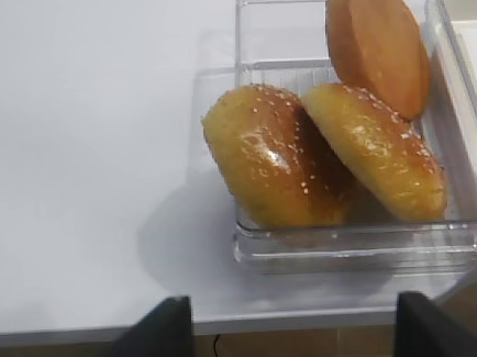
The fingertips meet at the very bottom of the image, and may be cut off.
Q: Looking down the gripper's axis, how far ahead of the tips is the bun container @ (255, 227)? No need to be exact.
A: ~14 cm
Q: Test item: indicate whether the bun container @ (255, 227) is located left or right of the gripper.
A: left
